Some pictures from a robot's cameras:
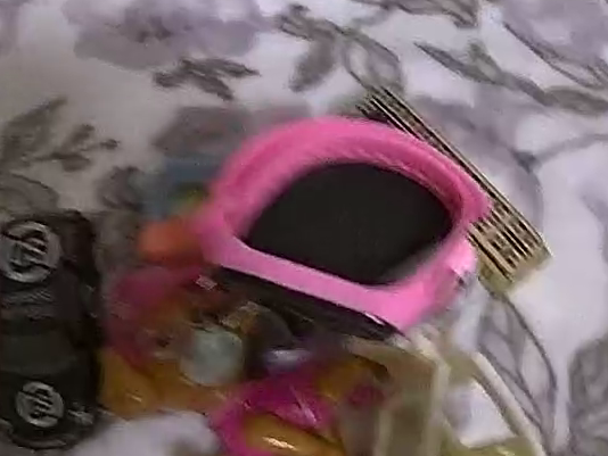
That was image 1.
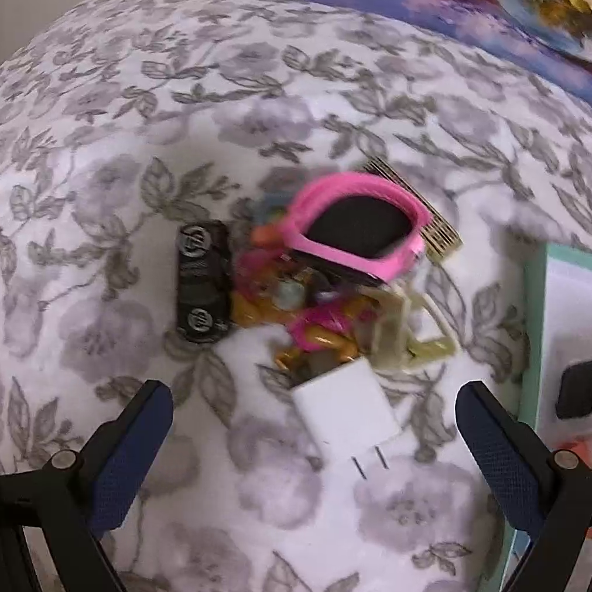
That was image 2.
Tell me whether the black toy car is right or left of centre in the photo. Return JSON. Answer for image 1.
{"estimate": "left"}
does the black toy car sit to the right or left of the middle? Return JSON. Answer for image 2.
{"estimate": "left"}
